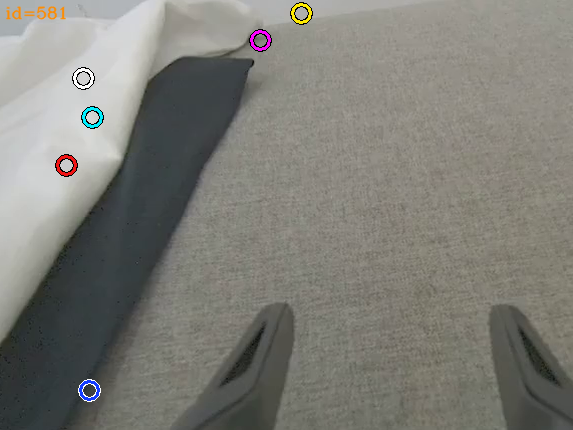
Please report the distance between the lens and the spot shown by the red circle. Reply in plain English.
In camera coordinates, the spot shown by the red circle has a depth of 22.8 centimetres.
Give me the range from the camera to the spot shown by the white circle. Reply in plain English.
The distance between the camera and the spot shown by the white circle comes out to 29.1 centimetres.
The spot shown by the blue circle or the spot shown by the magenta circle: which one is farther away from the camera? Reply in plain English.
Of the pair the spot shown by the blue circle and the spot shown by the magenta circle, the one farther out is the spot shown by the magenta circle.
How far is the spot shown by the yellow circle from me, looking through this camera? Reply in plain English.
Seen from the camera, the spot shown by the yellow circle lies at a depth of 53.1 centimetres.
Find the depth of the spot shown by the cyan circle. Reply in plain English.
From the lens, the spot shown by the cyan circle is about 24.9 centimetres away.
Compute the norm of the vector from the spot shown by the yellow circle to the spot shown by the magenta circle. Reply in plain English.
distance from the spot shown by the yellow circle to the spot shown by the magenta circle is roughly 21.3 centimetres
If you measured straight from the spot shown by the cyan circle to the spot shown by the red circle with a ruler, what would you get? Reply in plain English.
The 3D distance between the spot shown by the cyan circle and the spot shown by the red circle comes to 3.2 centimetres.
